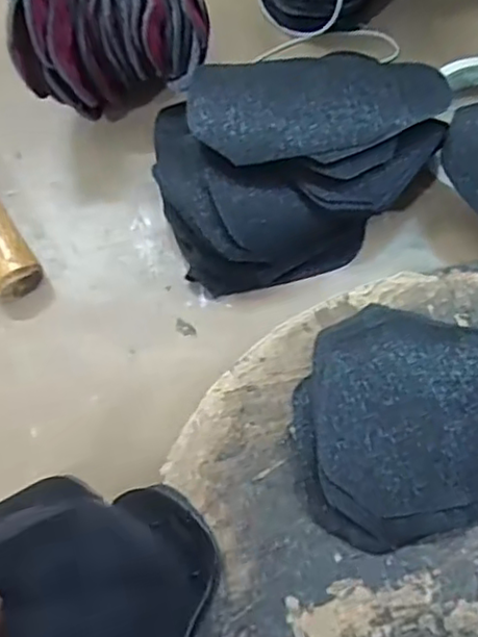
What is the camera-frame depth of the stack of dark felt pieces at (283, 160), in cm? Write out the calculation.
Opposite edges: (153, 134), (447, 132)
Actual size parallel to the image plane ≈ 15.1 cm
Size in pixels = √((447 − 153)² + (134 − 132)²) = 294 px
Focal length ≈ 680 px
Depth = focal length × actual size ÷ size in pixels = 680 × 15.1 ÷ 294 = 34.9 cm
